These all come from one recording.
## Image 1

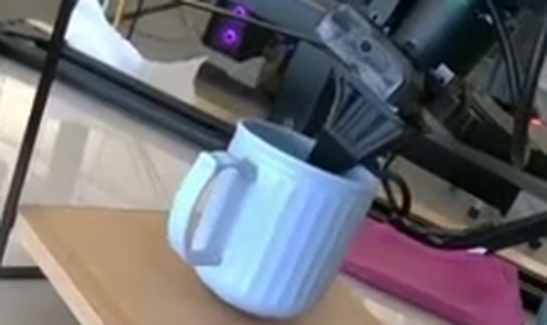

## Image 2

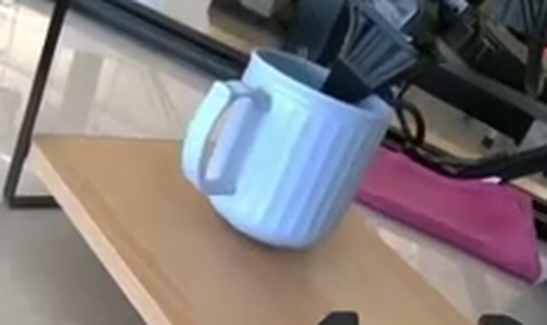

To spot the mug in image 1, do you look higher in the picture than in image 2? no
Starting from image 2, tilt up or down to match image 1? up
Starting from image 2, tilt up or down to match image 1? up
